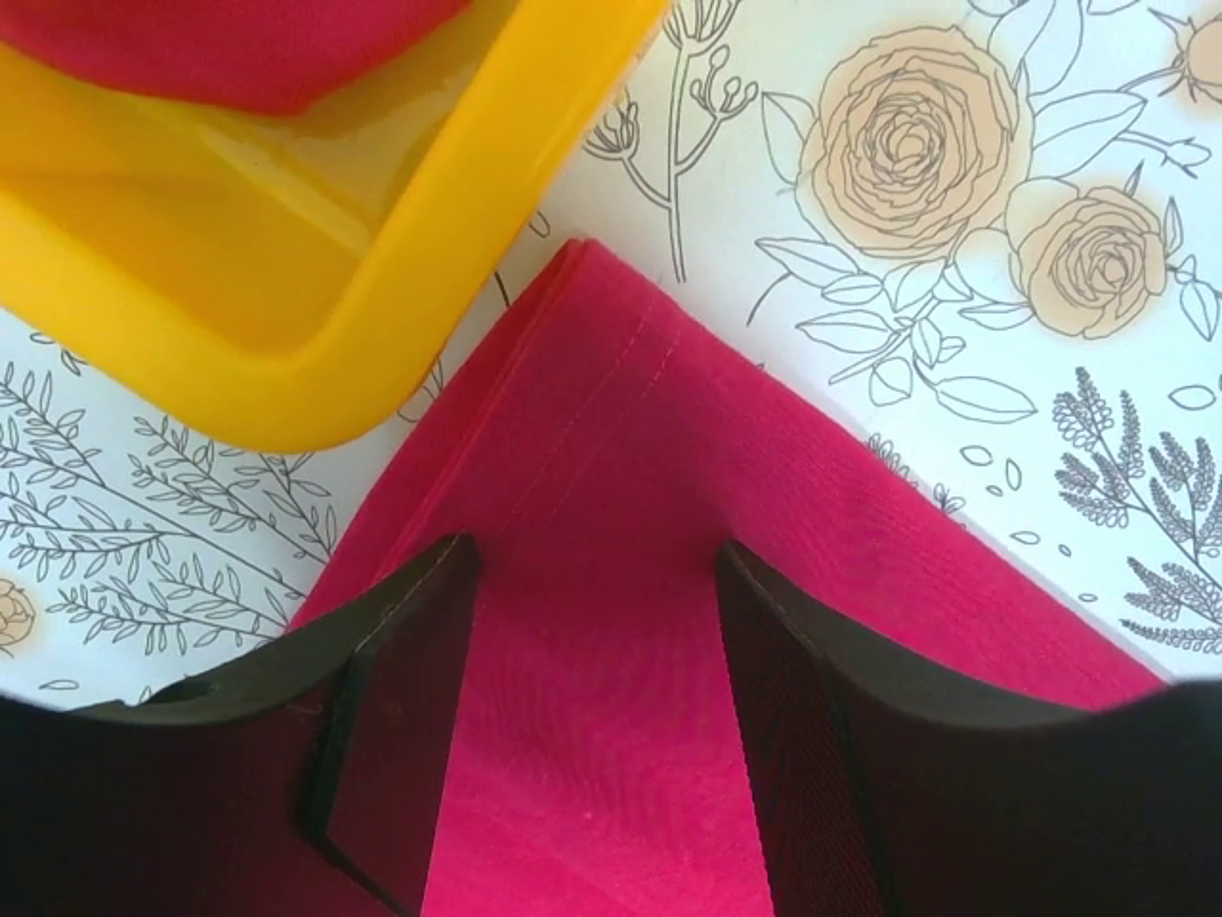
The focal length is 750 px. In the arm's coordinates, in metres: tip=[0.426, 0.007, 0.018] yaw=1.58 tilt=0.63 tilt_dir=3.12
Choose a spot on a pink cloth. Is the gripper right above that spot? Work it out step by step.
Pink cloth: at (604, 440)
Spot straight below the gripper: (589, 551)
Error right in the image ≈ 0.002 m
Error up in the image ≈ 0.023 m
Image right, in the arm's axes = (cos(yaw), sin(yaw)) = (cos(1.58), sin(1.58)) = (-0.009, 1.000)
Image up, in the arm's axes = (-sin(yaw), cos(yaw)) = (-1.000, -0.009)
Move = error right · image right + error up · image up = 0.002 · (-0.009, 1.000) + 0.023 · (-1.000, -0.009) = (-0.023, 0.002) m
New position = tip + move = (0.426, 0.007) + (-0.023, 0.002) = (0.403, 0.009) m
Distance to move = √((-0.023)² + 0.002²) = 0.023 m
Lined up (within 0.02 m)? 0.023 ≥ 0.02, so no
